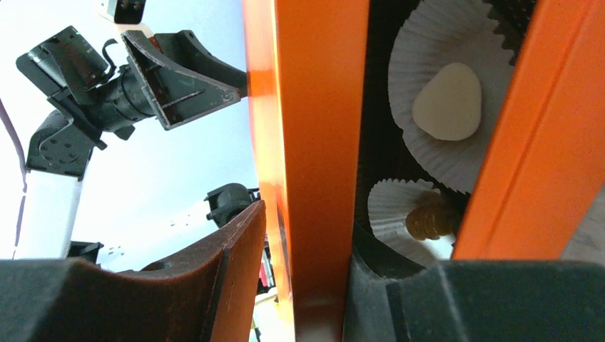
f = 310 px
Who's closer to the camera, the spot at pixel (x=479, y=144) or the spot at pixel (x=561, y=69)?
the spot at pixel (x=561, y=69)
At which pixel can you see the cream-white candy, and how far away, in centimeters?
(x=448, y=101), 14.1 cm
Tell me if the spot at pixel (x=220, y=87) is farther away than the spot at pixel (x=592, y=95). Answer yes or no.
yes
